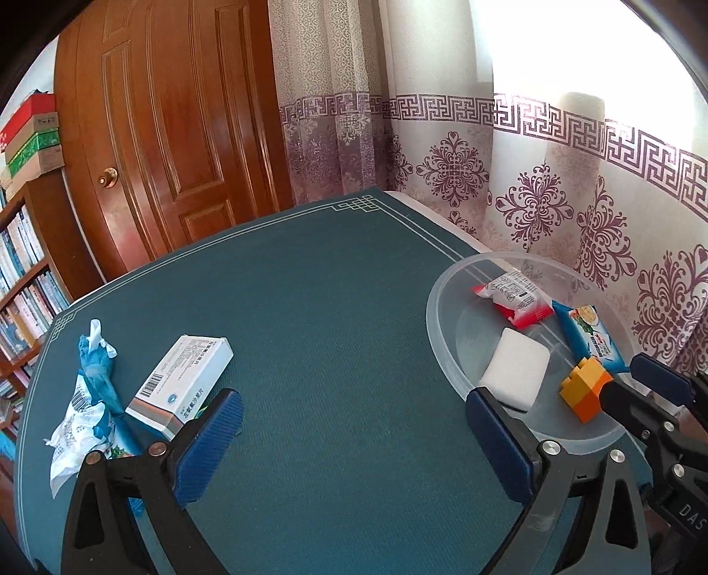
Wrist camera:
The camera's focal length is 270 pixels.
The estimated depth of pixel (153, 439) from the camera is 7 inches.
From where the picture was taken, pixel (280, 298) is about 11 inches away.
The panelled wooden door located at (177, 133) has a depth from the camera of 24 inches.
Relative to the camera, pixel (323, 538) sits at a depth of 5 inches.
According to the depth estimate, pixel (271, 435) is 7 inches from the camera.
